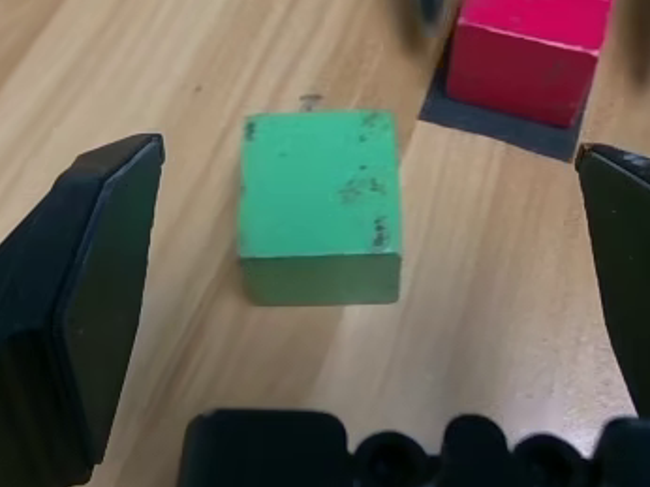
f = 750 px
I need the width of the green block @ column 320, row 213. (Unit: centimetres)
3.9 centimeters.
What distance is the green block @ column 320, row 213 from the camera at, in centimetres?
17.9 centimeters.
